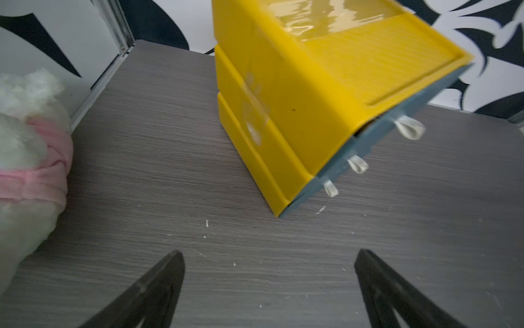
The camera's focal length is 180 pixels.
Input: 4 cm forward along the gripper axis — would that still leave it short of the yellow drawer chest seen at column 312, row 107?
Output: yes
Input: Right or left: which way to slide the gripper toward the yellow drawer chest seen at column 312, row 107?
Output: right
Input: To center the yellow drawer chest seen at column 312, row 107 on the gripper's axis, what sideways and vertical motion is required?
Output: 3.2 cm right / 6.0 cm up
